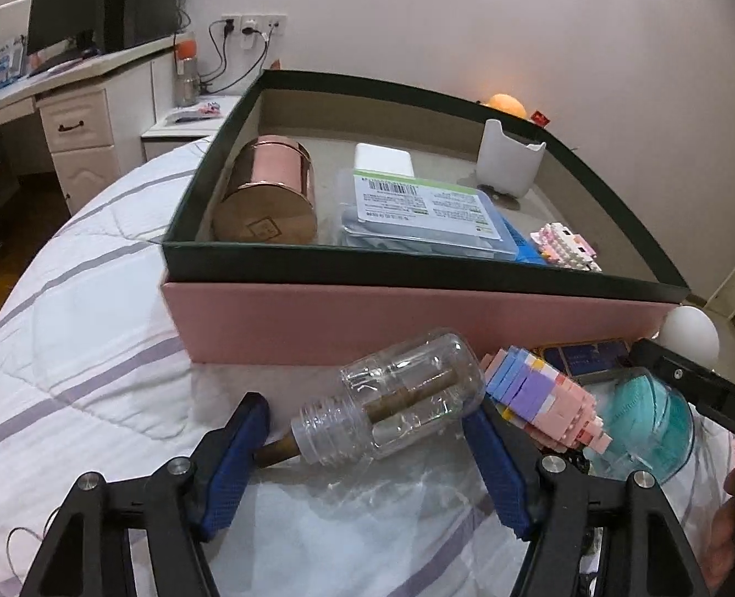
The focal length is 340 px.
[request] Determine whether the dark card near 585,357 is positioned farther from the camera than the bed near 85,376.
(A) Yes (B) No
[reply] (A)
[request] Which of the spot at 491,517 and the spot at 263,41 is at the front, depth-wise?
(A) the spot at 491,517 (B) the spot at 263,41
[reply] (A)
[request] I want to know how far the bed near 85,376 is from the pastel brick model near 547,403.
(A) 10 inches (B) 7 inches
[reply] (B)
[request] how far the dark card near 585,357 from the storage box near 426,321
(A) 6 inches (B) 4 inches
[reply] (B)
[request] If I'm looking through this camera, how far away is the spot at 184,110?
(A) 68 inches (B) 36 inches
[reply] (B)
